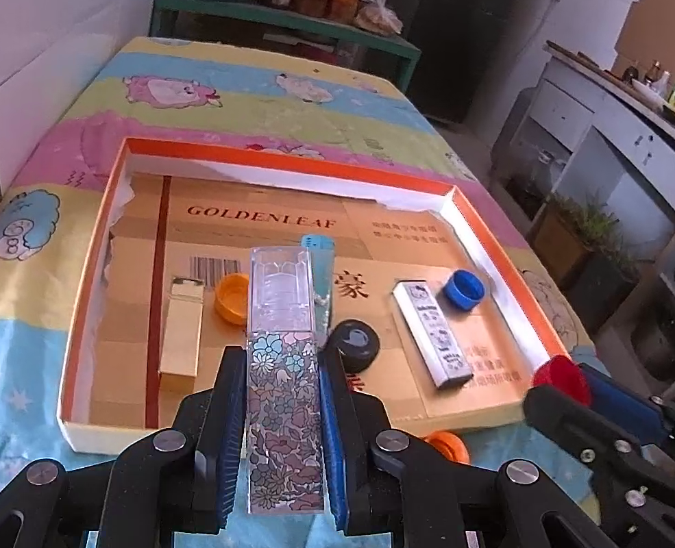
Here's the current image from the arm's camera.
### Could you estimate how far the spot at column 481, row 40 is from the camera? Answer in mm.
~2083 mm.

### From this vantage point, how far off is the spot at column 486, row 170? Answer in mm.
~2099 mm.

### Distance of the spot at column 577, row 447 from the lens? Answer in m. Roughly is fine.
~0.13 m.

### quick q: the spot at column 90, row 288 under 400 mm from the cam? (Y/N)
Y.

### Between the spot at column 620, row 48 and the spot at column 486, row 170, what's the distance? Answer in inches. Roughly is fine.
~39 in.

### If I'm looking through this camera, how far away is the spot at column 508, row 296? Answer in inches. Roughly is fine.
~13 in.

